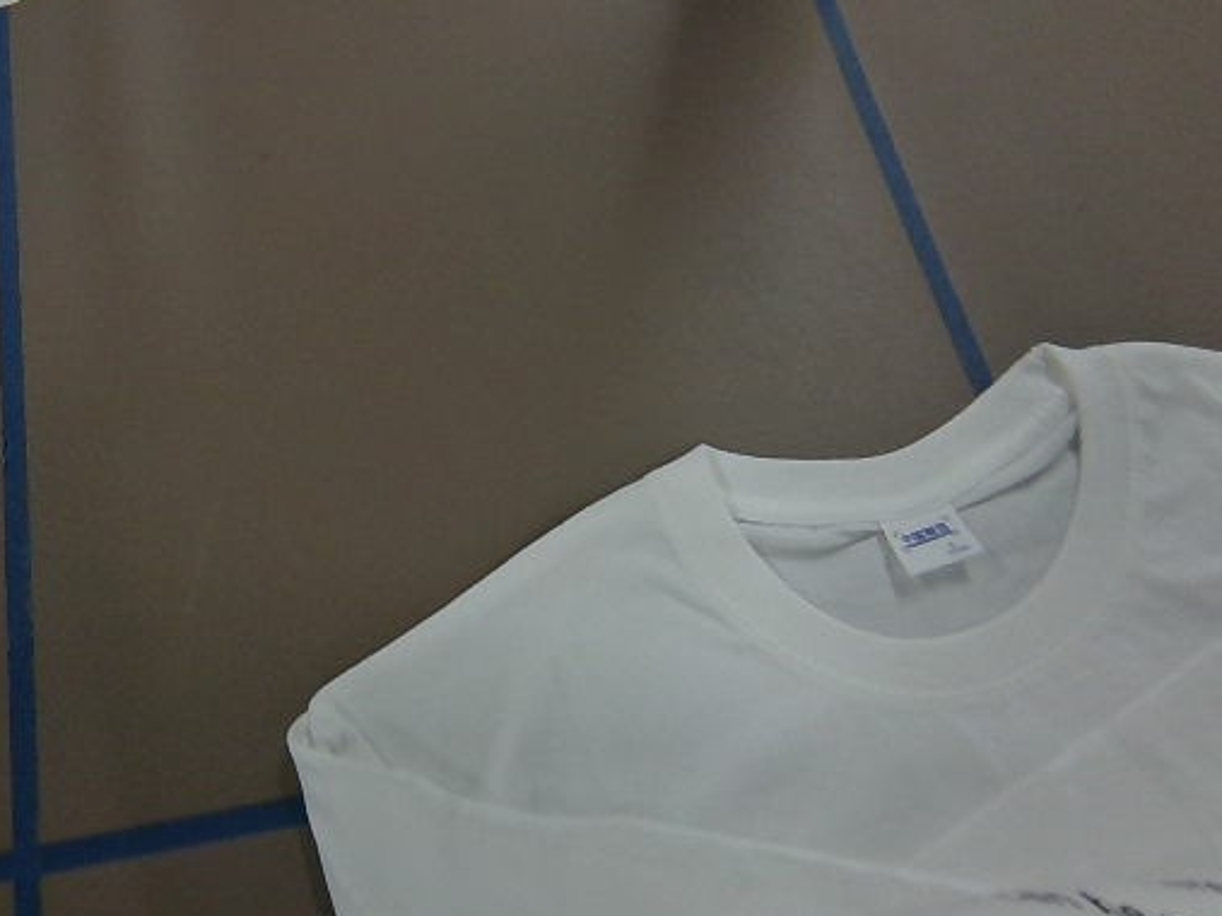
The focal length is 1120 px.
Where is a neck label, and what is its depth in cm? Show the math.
Location: (929, 541)
Edge pixels: (892, 552), (965, 528)
Size in the image = √((965 - 892)² + (552 - 528)²) = 77 px
Actual size ≈ 3.1 cm
Depth = focal length · actual size / size in the image = 1120 · 3.1 / 77 = 45.1 cm
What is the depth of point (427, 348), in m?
0.475
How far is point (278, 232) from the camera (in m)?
0.501
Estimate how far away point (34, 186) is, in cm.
51.5
